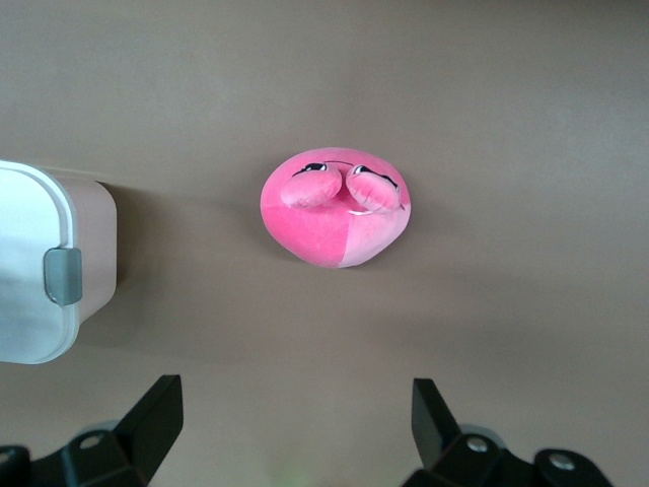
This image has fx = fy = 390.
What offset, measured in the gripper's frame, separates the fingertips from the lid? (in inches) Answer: Shift 12.0 in left, 0.6 in up and 10.8 in forward.
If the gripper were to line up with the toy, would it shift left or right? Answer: The toy? right.
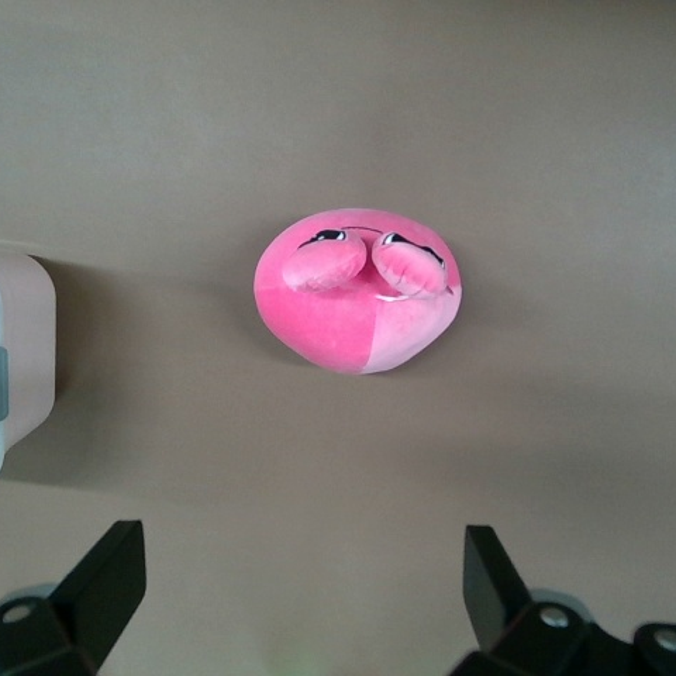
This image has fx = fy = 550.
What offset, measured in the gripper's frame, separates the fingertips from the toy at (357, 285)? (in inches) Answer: Shift 0.9 in right, 2.8 in up and 10.4 in forward.
